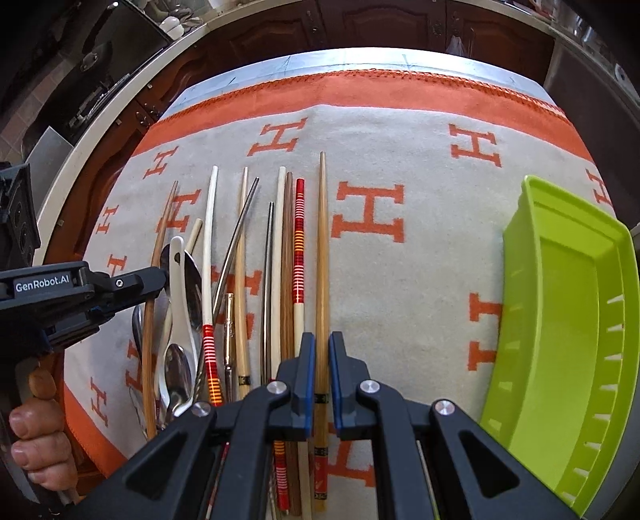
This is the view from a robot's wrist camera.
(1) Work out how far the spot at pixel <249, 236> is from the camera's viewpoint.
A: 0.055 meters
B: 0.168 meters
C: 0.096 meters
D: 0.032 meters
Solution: B
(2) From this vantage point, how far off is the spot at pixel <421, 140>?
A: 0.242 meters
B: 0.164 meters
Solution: B
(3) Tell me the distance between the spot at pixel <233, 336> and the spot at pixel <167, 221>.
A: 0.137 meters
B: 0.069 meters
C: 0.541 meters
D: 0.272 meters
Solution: A
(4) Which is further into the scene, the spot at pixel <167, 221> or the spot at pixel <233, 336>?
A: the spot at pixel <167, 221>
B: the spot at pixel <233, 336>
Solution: A
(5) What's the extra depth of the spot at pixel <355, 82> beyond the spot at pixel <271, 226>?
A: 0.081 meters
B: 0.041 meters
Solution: B
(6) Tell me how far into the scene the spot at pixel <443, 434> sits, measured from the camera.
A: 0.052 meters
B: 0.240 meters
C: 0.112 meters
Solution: A
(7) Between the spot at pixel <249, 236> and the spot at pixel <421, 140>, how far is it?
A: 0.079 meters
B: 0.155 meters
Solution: B
